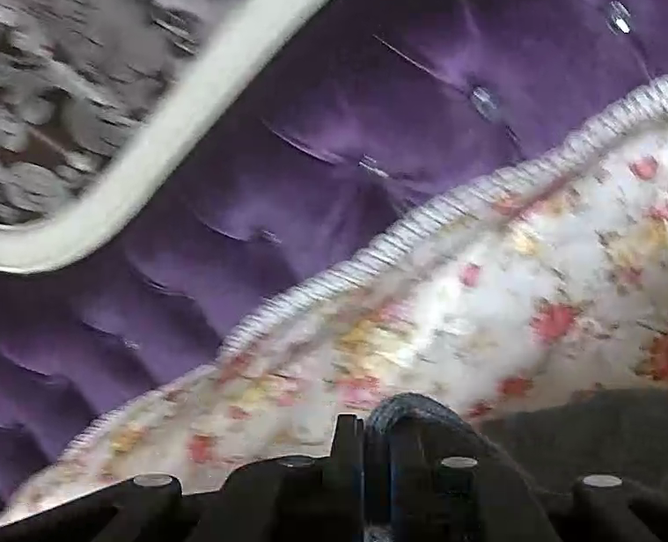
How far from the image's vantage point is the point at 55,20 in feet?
1.45

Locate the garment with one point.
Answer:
(411,408)

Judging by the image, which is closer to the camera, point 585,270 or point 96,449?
point 585,270

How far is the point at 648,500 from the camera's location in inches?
3.11

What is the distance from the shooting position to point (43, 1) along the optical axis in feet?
1.41

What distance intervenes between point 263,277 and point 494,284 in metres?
0.22

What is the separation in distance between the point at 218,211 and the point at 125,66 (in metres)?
0.14

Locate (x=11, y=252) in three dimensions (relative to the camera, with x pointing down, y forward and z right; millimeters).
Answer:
(-19, 586, -315)

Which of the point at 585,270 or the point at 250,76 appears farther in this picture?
the point at 250,76

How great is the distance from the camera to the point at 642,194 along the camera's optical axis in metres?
0.28

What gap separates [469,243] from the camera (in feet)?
1.10

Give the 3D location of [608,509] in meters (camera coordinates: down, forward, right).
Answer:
(0.032, 0.078, 0.036)

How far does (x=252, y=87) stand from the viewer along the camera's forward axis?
1.398 feet

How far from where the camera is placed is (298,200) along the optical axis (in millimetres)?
439

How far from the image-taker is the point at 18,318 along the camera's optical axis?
59.0 cm

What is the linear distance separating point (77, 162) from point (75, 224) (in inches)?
2.17

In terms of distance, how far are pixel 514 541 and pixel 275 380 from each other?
12.86 inches

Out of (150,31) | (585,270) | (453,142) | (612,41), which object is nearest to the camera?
(585,270)
